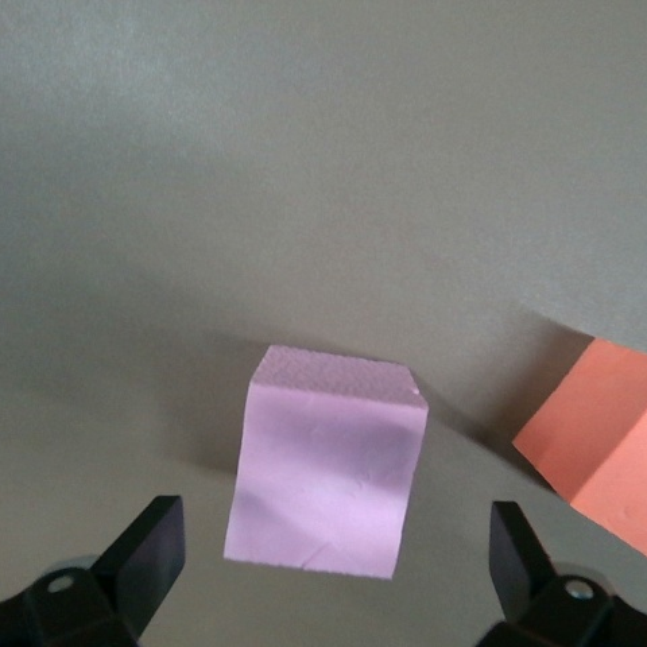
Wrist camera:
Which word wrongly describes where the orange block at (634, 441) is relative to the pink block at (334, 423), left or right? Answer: left
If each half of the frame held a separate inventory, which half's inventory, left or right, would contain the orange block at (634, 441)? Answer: right
